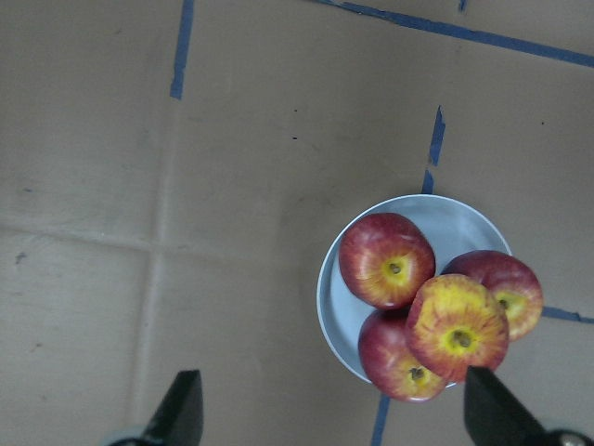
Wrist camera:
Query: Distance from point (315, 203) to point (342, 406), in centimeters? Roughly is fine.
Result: ~20 centimetres
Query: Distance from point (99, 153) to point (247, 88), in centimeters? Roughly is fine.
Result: ~14 centimetres
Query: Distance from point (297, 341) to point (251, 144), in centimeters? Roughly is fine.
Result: ~19 centimetres
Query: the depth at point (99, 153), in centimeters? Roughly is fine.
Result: ~38 centimetres
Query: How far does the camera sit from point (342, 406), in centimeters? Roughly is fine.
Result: ~41 centimetres
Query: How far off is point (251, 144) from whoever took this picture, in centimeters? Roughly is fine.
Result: ~38 centimetres
